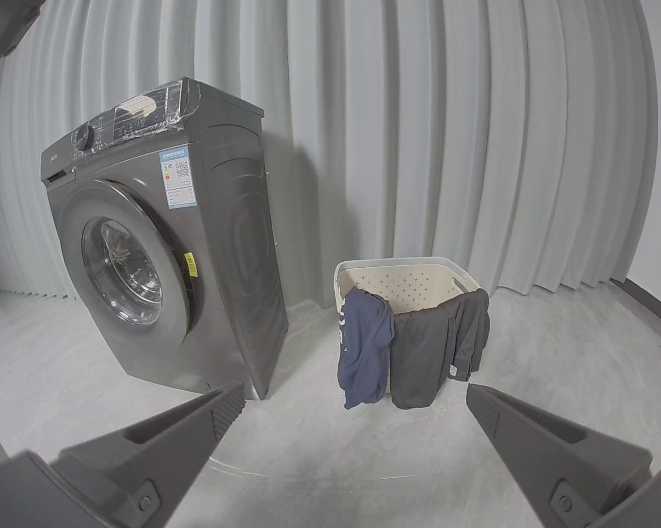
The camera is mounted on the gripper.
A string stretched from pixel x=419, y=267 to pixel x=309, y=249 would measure 486 mm.
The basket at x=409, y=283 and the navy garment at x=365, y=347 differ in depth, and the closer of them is the navy garment.
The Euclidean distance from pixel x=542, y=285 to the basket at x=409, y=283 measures 982 mm.
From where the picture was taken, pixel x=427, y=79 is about 686 mm away.
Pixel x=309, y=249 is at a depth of 1043 mm.
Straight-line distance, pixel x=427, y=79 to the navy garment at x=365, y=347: 912 mm.
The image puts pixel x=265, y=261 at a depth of 751 mm.
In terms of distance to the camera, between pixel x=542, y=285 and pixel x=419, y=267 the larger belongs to pixel x=542, y=285.
